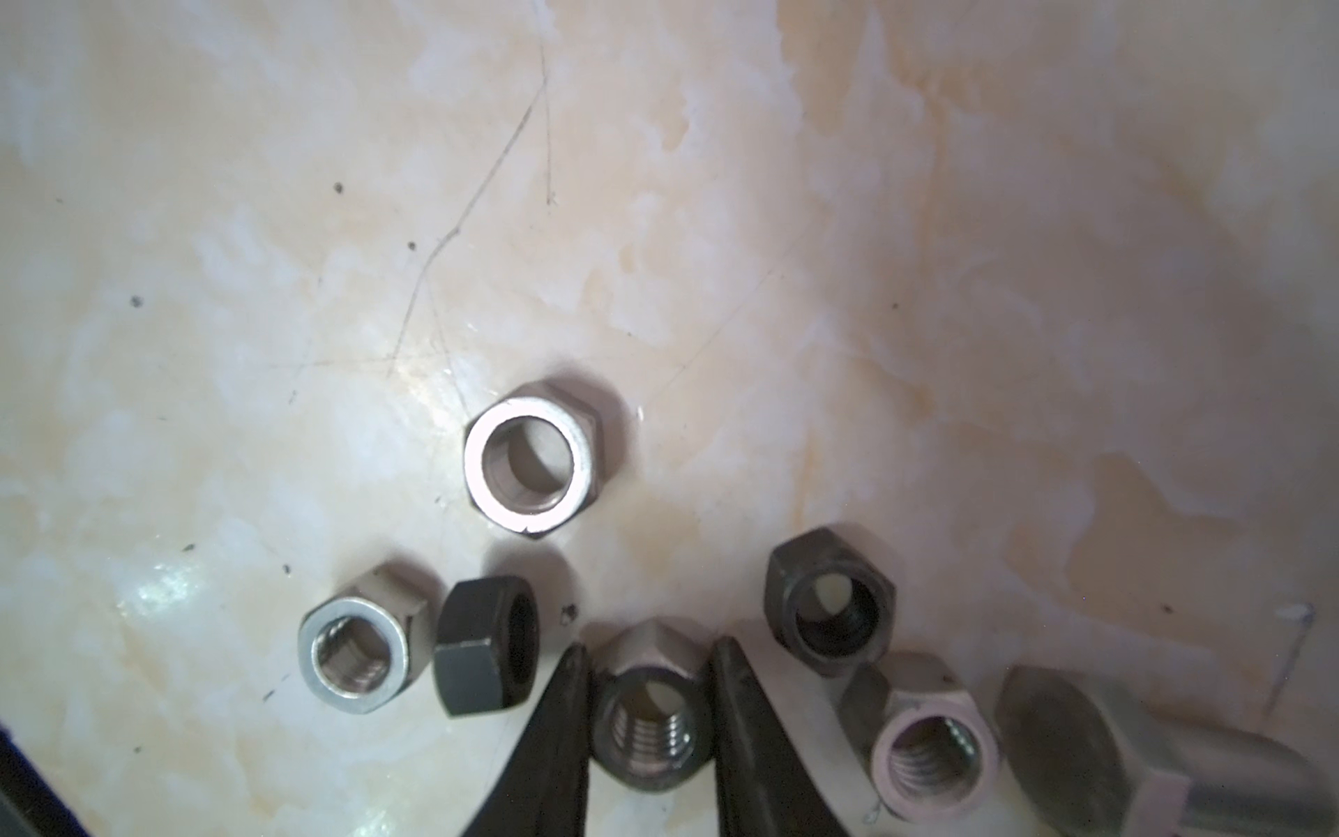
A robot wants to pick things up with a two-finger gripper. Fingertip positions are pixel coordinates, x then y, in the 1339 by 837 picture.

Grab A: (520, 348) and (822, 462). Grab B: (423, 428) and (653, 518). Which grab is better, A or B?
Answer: B

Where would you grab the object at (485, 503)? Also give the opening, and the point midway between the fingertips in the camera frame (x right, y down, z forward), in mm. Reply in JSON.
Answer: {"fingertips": [[469, 351], [616, 554]], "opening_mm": 47, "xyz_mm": [-21, 10, 92]}

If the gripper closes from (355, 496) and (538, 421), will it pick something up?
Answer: No

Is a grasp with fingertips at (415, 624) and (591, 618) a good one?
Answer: Yes

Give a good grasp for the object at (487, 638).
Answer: [[412, 633], [586, 604]]

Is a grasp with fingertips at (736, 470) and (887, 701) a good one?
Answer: No

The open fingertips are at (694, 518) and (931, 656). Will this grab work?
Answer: No

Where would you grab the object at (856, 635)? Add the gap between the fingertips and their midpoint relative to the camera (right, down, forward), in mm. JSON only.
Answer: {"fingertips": [[723, 654], [919, 522]], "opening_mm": 45, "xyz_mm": [33, 35, 93]}

